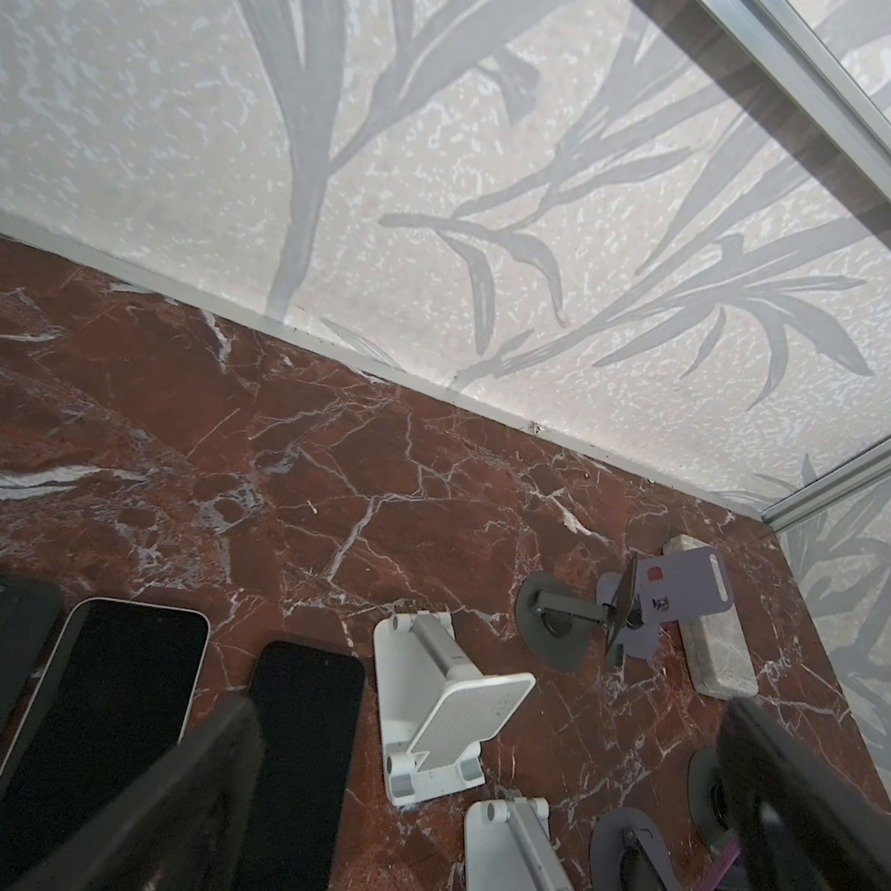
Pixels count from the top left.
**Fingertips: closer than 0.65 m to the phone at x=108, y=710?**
yep

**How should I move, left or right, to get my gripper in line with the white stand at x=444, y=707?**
left

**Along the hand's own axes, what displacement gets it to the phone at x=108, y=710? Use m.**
left by 0.200 m; down by 0.148 m; forward by 0.112 m

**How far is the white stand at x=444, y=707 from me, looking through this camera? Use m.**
0.278 m

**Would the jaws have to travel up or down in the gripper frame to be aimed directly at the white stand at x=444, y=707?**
down

